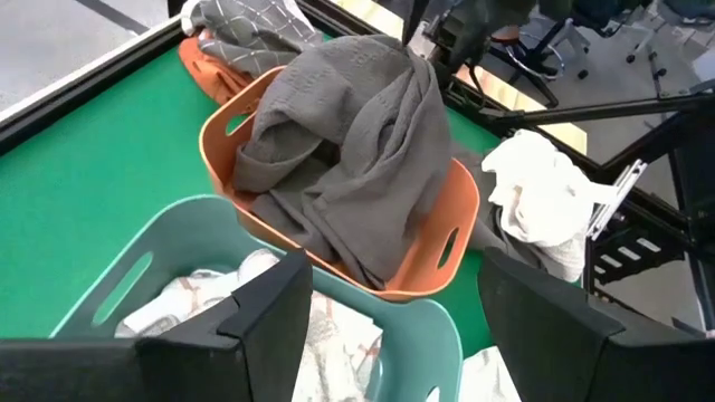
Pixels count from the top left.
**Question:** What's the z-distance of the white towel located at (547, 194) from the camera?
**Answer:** 48.6 cm or so.

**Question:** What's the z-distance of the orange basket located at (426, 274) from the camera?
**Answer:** 40.1 cm or so.

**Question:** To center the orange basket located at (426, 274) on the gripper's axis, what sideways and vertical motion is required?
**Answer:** It's 6.1 cm right and 15.3 cm down in the gripper's frame.

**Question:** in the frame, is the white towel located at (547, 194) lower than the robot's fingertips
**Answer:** No.

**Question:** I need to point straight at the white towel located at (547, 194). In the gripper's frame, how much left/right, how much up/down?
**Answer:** In the gripper's own frame, pointing the fingers straight at the white towel located at (547, 194) calls for a shift of 24.1 cm right and 9.8 cm down.

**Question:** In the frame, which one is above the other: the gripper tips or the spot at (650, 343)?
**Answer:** The gripper tips appear above the spot at (650, 343) in the frame.

